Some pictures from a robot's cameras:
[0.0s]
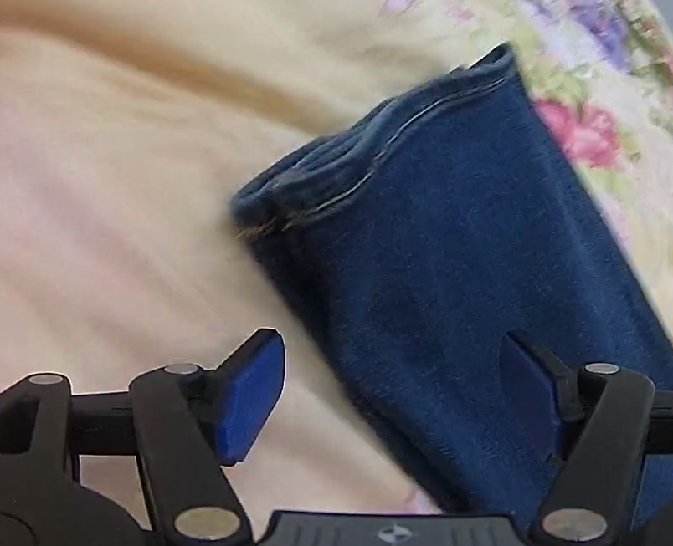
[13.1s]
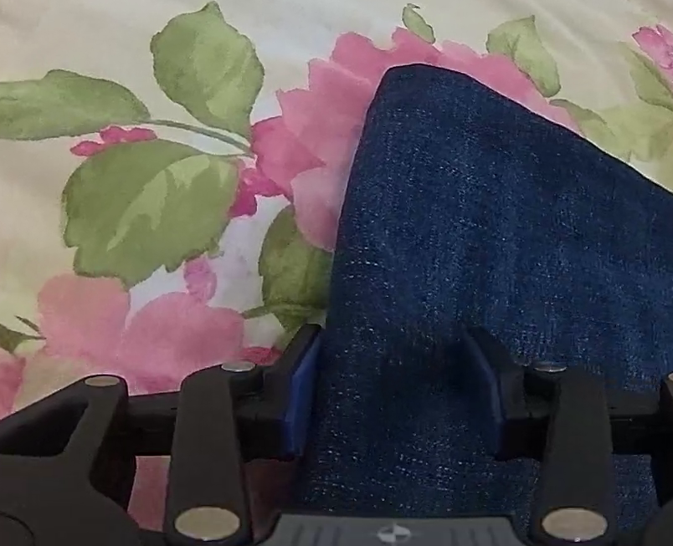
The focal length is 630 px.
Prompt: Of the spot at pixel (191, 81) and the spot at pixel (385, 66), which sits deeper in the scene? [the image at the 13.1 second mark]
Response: Ranking the spot at pixel (191, 81) and the spot at pixel (385, 66) by depth, the farther comes out as the spot at pixel (385, 66).

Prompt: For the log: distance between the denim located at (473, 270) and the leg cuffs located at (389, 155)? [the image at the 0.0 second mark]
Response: Going straight from the denim located at (473, 270) to the leg cuffs located at (389, 155) covers 6.1 centimetres.

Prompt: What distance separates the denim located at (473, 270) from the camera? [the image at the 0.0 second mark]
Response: The depth of the denim located at (473, 270) is 23.1 centimetres.

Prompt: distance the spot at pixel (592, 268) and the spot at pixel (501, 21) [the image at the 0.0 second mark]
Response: Going straight from the spot at pixel (592, 268) to the spot at pixel (501, 21) covers 17.9 centimetres.

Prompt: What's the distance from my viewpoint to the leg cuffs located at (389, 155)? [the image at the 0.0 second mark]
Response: The leg cuffs located at (389, 155) has a depth from the camera of 19.8 centimetres.

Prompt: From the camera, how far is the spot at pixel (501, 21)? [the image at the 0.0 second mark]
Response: The distance from the camera to the spot at pixel (501, 21) is 36.0 centimetres.

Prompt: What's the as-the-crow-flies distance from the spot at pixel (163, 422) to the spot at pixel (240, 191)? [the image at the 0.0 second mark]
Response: The real-world distance between the spot at pixel (163, 422) and the spot at pixel (240, 191) is approximately 10.4 centimetres.

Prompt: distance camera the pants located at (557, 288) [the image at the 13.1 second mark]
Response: The depth of the pants located at (557, 288) is 17.2 centimetres.

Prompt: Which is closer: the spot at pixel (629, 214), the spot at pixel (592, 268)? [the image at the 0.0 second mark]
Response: When the spot at pixel (629, 214) and the spot at pixel (592, 268) are compared by distance to the camera, the closer is the spot at pixel (592, 268).

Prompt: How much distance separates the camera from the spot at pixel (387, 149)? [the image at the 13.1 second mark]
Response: The camera sees the spot at pixel (387, 149) at a depth of 16.8 centimetres.

